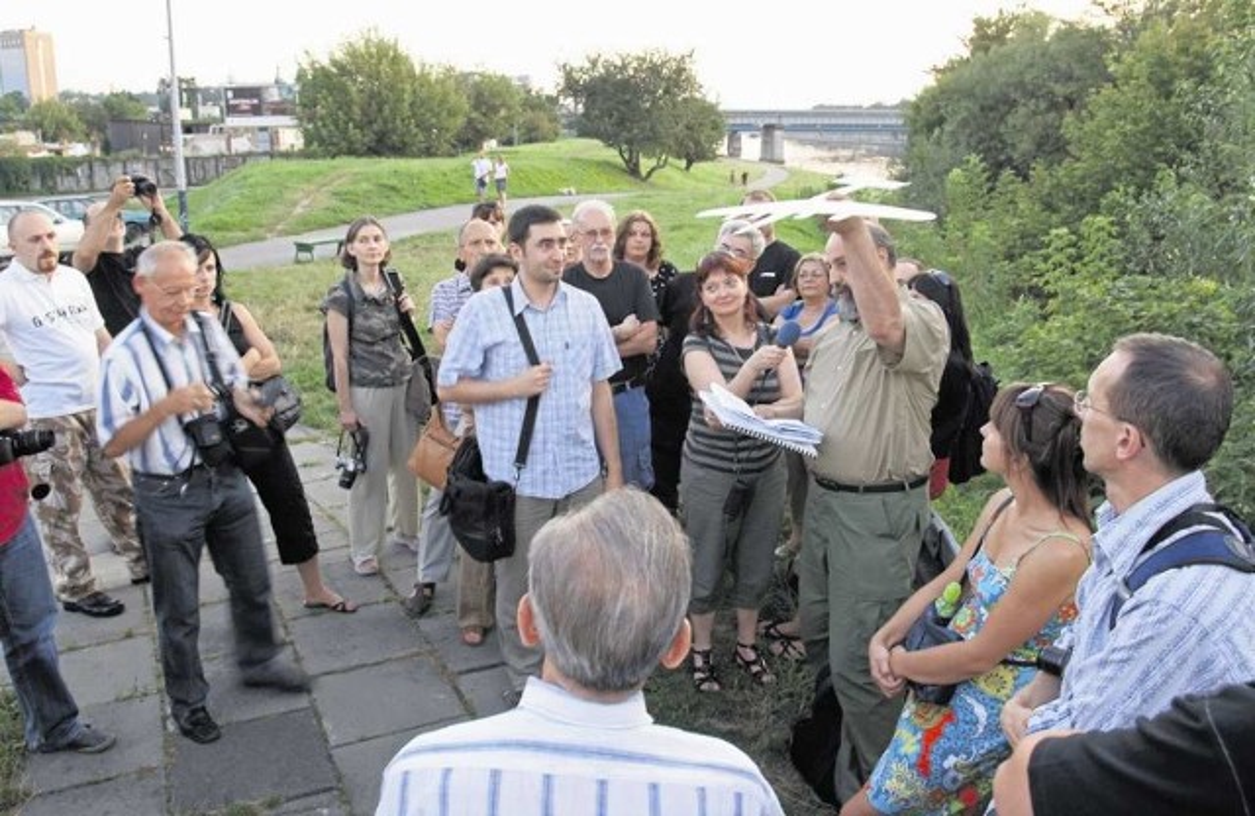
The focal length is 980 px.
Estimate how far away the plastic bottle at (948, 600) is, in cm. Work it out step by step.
Opposite edges: (961, 585), (937, 618)
Actual size ≈ 11.3 cm
Apparent size = √((961 − 937)² + (618 − 585)²) = 41 px
Depth = focal length × actual size ÷ apparent size = 980 × 11.3 ÷ 41 = 270.1 cm
